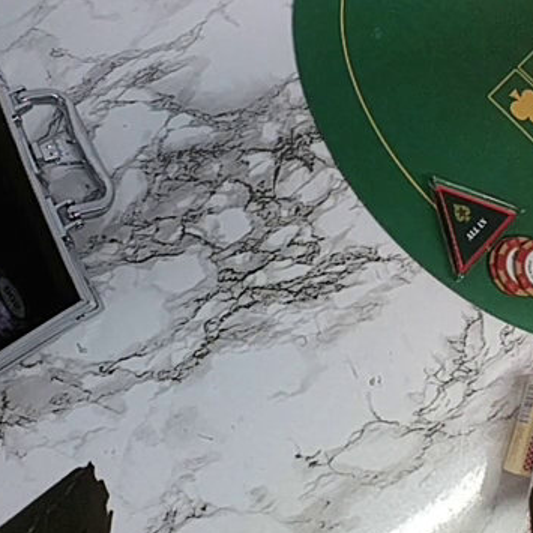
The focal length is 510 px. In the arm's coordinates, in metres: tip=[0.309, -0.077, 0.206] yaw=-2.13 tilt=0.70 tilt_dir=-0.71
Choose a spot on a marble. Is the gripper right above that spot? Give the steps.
Marble: pixel (289, 407)
Where the gripper would land: (277, 416)
Gap right in the image ≈ 0.008 m
Gap up in the image ≈ 0.005 m
Image right, in the arm's axes = (cos(yaw), sin(yaw)) = (cos(-2.13), sin(-2.13)) = (-0.531, -0.848)
Image up, in the arm's axes = (-sin(yaw), cos(yaw)) = (0.848, -0.531)
Move = gap right × image right + gap up × image up = 0.008 × (-0.531, -0.848) + 0.005 × (0.848, -0.531) = (0.000, -0.009) m
Goal = tip + move = (0.309, -0.077) + (0.000, -0.009) = (0.309, -0.086) m
Distance to move = √(0.000² + (-0.009)²) = 0.009 m
Lined up (within 0.02 m)? 0.009 < 0.02, so yes
